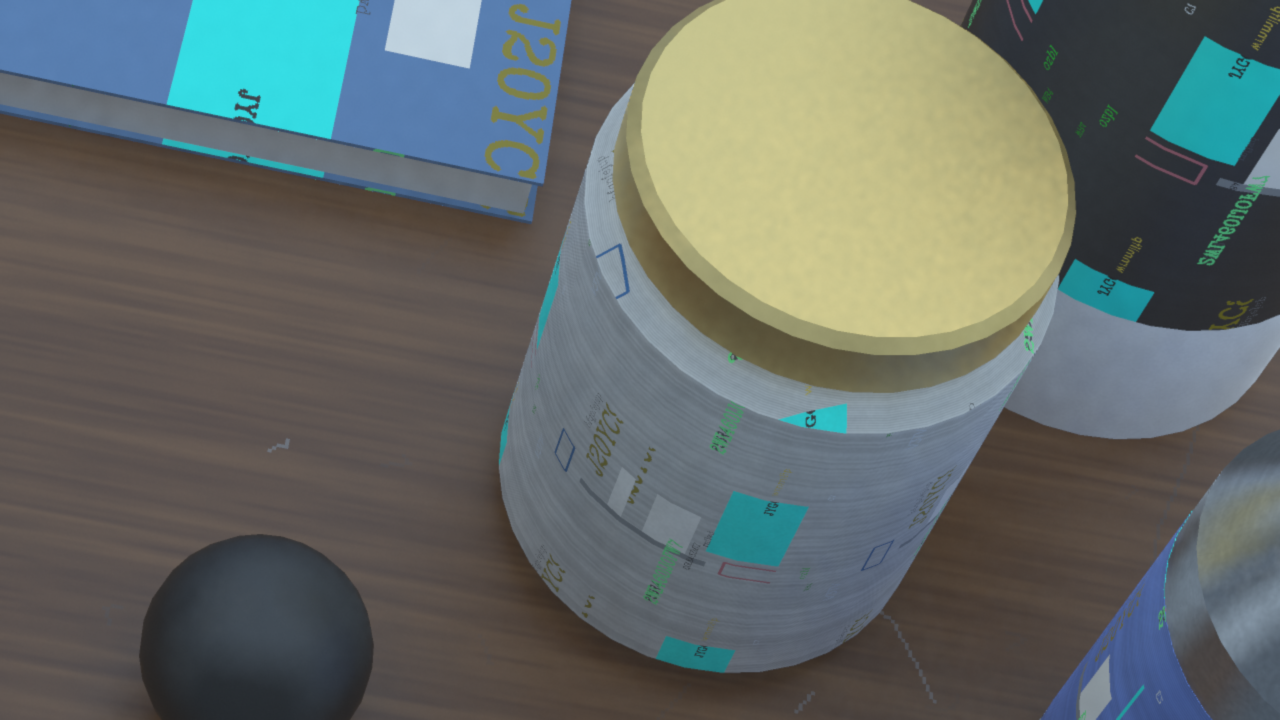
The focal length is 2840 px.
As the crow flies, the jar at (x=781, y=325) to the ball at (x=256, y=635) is 0.104 m.
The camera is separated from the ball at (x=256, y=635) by 0.468 m.
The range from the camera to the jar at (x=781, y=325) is 0.438 m.
